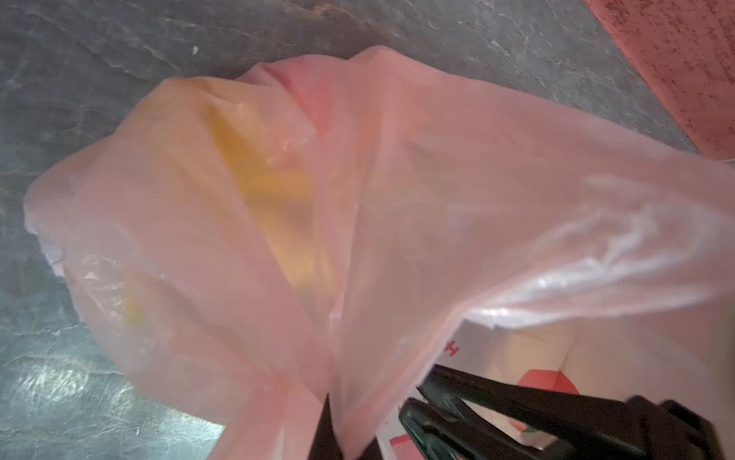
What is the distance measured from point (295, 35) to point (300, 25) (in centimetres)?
1.0

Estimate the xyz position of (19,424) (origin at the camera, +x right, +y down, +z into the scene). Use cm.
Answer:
(-21.5, 11.2, 17.9)

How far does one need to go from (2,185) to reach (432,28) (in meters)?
0.38

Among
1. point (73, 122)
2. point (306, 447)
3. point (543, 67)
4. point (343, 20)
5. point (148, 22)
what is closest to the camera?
point (306, 447)

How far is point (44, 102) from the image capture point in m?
0.18

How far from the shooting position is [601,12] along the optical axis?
502 millimetres

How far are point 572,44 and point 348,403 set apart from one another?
21.78 inches

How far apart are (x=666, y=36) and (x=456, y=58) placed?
1.316 ft

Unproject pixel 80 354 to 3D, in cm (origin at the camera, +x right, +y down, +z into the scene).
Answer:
(-18.9, 7.6, 19.4)

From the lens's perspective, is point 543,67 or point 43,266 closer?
point 43,266

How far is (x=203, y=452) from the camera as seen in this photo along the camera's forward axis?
9.08 inches

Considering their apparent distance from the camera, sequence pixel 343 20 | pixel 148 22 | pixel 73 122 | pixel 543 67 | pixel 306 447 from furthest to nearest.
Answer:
1. pixel 543 67
2. pixel 343 20
3. pixel 148 22
4. pixel 73 122
5. pixel 306 447

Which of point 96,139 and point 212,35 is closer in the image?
point 96,139

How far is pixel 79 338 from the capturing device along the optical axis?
19.4cm

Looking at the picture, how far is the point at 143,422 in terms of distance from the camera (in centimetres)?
21.2

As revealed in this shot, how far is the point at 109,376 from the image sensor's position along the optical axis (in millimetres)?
202

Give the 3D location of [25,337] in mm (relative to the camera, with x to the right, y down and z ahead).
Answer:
(-213, 63, 180)

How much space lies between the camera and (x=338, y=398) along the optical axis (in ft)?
0.28

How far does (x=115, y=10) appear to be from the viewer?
0.20 meters

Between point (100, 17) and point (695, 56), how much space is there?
2.526 feet

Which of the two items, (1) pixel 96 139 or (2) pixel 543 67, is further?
(2) pixel 543 67

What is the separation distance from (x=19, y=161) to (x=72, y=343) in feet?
0.37

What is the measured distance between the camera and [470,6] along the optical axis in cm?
36.4
